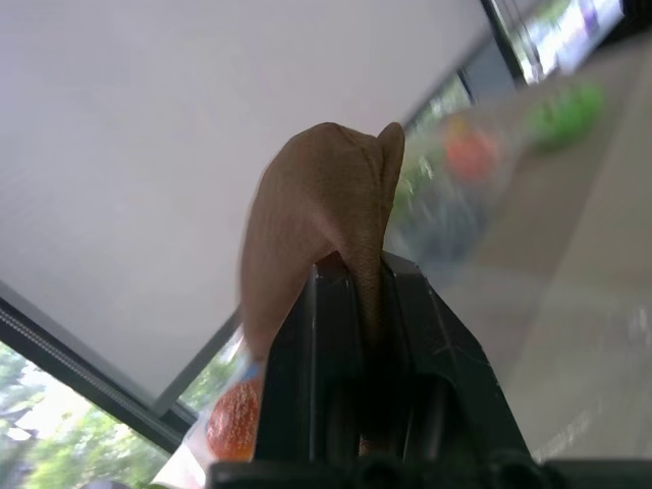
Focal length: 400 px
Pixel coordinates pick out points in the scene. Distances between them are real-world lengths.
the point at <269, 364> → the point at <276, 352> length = 2 millimetres
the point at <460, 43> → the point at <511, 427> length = 985 millimetres
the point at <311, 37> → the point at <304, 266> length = 695 millimetres
